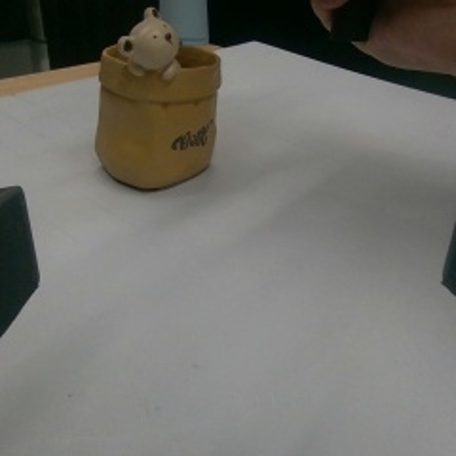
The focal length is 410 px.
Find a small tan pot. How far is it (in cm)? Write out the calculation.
Pixel: (156, 128)
Edges: (153, 189), (159, 75)
Size in pixels = √((159 - 153)² + (189 - 75)²) = 114 px
True size ≈ 7.1 cm
Depth = focal length · true size / size in pixels = 410 · 7.1 / 114 = 25.5 cm
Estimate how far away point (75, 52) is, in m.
1.742
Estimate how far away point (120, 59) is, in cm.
23.9
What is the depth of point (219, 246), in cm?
23.7
